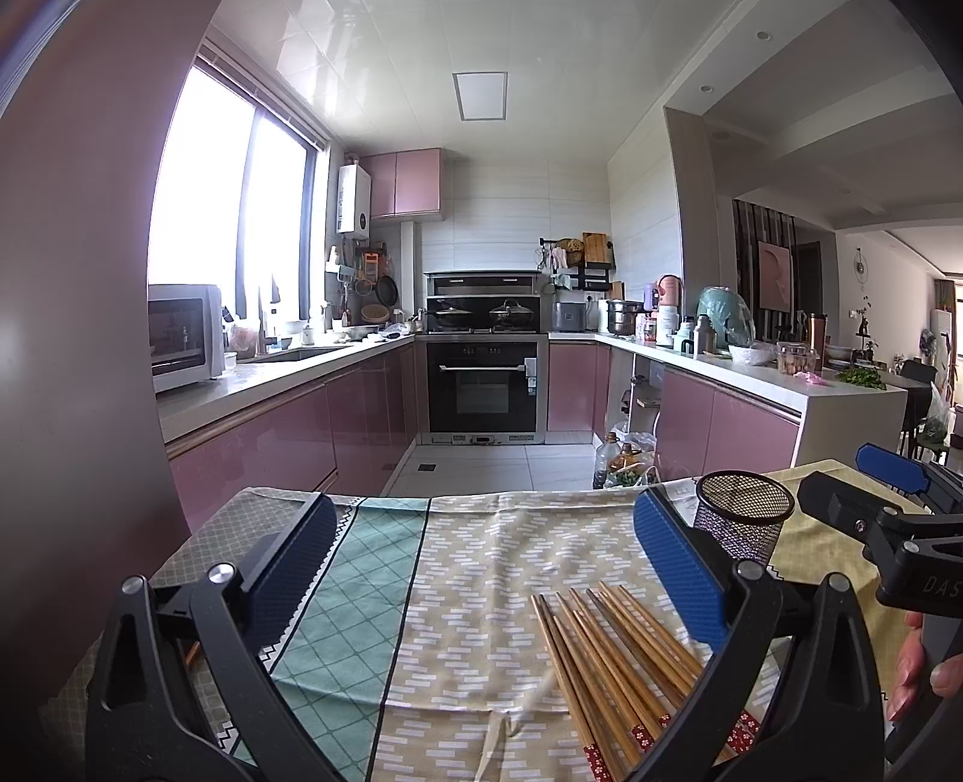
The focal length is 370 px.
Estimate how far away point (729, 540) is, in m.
0.21
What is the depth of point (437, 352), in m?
2.50
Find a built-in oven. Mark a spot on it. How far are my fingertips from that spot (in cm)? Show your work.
Where the fingertips would meet: at (483, 485), depth ~ 13.1 cm
Built-in oven: at (486, 384), depth ~ 255.5 cm
Forward = object depth - fingertip depth = 255.5 - 13.1 = 242.4 cm
Right of the fingertips ~ 1.4 cm
Down from the fingertips ~ -6.6 cm
Straight-line distance = sqrt(forward**2 + right**2 + down**2) = sqrt(242.4**2 + 1.4**2 + (-6.6)**2) = 242.5 cm
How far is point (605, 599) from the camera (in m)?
0.26
